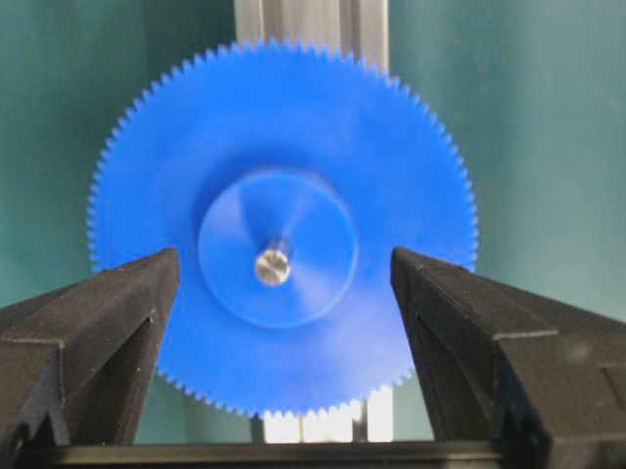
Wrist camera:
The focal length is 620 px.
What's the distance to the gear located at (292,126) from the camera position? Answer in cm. About 22.8 cm.
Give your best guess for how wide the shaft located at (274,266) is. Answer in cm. About 1.2 cm.
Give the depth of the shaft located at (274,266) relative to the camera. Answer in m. About 0.216 m.
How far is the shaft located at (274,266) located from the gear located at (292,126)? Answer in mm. About 52 mm.
